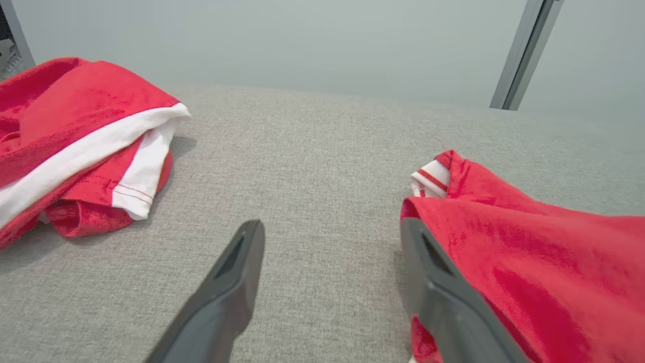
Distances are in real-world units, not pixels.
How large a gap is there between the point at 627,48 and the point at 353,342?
0.795m

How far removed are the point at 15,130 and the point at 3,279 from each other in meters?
0.140

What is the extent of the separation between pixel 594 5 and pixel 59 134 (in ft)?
2.628

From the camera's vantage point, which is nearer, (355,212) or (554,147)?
(355,212)

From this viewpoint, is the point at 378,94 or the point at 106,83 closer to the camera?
the point at 106,83

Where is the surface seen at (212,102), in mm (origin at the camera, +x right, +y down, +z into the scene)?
(-120, -85, 387)

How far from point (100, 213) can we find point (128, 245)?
0.025m

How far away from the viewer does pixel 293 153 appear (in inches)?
11.58

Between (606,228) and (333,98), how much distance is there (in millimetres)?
306

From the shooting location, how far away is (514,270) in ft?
0.502

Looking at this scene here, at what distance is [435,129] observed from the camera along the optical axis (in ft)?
1.133

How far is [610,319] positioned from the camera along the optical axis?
0.411 ft

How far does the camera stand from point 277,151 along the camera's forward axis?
29.8cm

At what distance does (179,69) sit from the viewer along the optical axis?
72.0 centimetres

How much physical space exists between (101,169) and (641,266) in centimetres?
29.6

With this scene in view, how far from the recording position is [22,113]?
252 millimetres

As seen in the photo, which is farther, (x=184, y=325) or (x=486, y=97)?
(x=486, y=97)

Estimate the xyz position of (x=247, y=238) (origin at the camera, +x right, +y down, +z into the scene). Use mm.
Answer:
(-21, 16, 94)

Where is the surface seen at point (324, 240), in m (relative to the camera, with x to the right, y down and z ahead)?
(0.001, 0.037, 0.212)

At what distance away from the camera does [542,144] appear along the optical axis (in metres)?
0.332

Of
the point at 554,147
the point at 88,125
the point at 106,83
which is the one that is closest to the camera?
the point at 88,125

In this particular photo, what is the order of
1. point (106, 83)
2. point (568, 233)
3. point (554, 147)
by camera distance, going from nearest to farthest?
1. point (568, 233)
2. point (106, 83)
3. point (554, 147)

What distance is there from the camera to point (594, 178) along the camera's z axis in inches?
11.15
